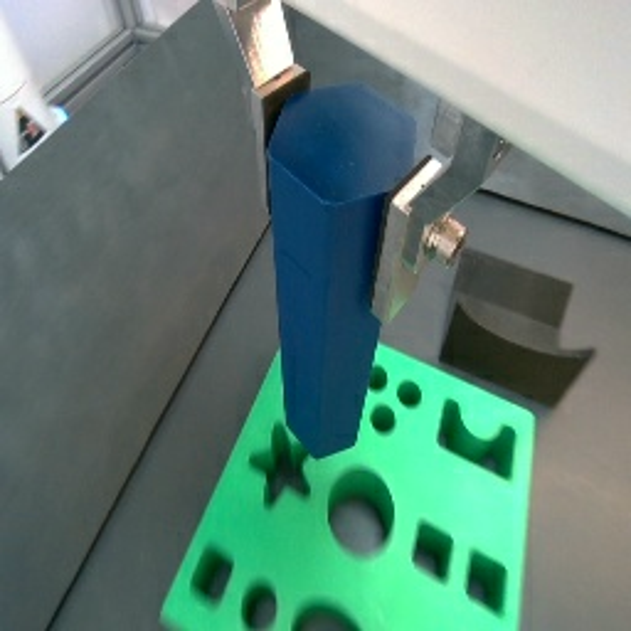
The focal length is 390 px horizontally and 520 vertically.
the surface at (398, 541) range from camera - 11.5 in.
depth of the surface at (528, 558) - 12.9 in.
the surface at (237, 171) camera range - 19.3 in.
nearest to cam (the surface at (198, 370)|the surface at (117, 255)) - The surface at (117, 255).
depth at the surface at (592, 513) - 13.6 in.
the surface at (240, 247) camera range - 19.4 in.
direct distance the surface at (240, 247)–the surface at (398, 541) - 12.6 in.
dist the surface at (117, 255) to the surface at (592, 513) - 18.5 in.
